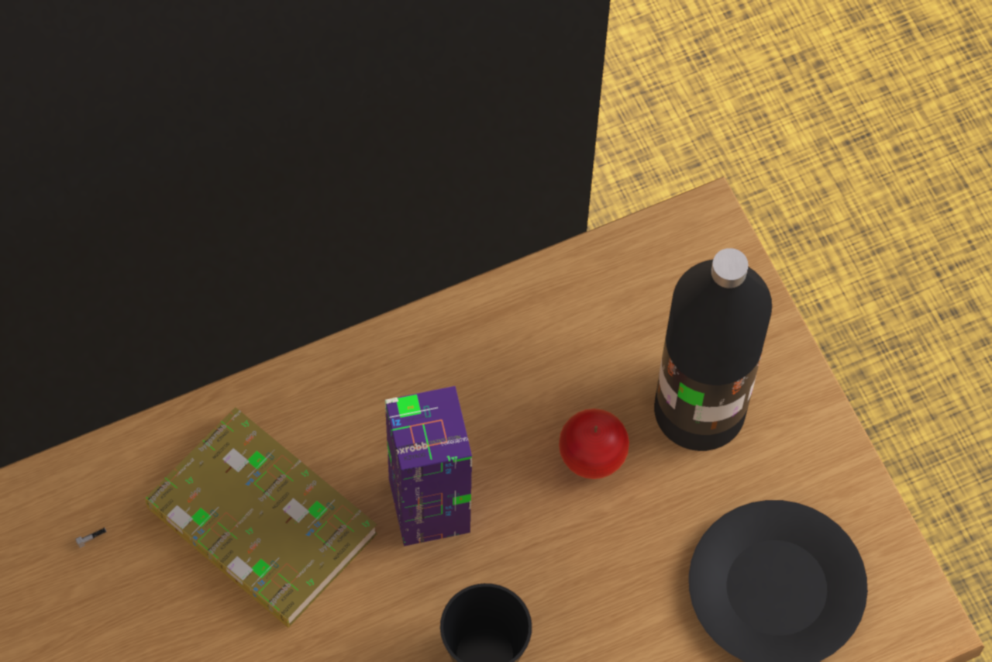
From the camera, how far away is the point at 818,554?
2.58 m

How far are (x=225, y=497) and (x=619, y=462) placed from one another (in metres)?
0.37

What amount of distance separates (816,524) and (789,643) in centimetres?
11.9

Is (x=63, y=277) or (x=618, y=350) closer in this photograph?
(x=618, y=350)

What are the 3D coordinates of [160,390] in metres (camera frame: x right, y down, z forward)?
(-0.396, 0.070, 3.283)

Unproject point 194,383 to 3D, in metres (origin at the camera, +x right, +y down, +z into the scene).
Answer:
(-0.359, 0.062, 3.307)

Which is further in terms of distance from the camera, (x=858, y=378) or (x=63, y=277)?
(x=858, y=378)

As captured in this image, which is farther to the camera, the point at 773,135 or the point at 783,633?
the point at 773,135

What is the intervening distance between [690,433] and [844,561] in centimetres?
18.4

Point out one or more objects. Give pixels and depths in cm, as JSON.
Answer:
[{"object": "plate", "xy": [778, 583], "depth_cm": 257.1}, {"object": "bottle", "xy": [711, 351], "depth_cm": 242.6}]

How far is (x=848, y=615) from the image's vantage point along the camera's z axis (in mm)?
2550

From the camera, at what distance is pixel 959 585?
3.30 meters

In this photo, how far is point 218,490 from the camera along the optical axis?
2578mm

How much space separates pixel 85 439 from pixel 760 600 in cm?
65.0

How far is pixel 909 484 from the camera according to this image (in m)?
3.35

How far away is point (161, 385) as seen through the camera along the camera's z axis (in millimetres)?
3273

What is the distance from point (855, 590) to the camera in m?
2.56

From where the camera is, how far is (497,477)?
2.62 m
